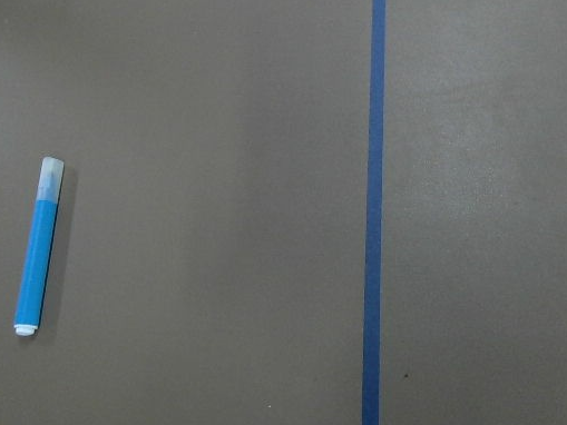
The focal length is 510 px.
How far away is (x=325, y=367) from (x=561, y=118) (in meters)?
0.227

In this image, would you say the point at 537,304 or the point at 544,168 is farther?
the point at 544,168

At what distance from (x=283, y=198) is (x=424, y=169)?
99 mm

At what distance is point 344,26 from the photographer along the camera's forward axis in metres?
0.402

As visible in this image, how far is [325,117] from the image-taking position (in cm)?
37.8

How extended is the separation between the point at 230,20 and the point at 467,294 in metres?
0.284

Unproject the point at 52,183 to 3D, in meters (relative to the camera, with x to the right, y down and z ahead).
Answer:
(-0.176, -0.022, 0.394)

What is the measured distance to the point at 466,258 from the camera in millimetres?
323

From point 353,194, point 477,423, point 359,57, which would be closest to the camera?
point 477,423

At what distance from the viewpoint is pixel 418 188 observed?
34.5cm

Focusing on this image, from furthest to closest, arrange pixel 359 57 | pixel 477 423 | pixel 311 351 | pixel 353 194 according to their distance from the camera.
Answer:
pixel 359 57, pixel 353 194, pixel 311 351, pixel 477 423

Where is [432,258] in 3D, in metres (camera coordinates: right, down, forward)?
(0.095, 0.030, 0.327)

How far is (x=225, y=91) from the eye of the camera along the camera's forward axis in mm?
402

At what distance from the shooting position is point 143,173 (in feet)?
1.283

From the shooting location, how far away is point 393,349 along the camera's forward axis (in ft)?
1.023

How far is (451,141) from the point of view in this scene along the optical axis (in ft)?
1.155

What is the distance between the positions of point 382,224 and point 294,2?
20.3 cm

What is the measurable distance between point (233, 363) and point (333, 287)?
0.080 m

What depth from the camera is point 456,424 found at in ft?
0.955

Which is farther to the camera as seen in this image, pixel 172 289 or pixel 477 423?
pixel 172 289

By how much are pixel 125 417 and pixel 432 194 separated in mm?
248

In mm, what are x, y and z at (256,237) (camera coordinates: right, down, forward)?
(-18, 17, 355)

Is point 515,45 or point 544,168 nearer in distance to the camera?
point 544,168
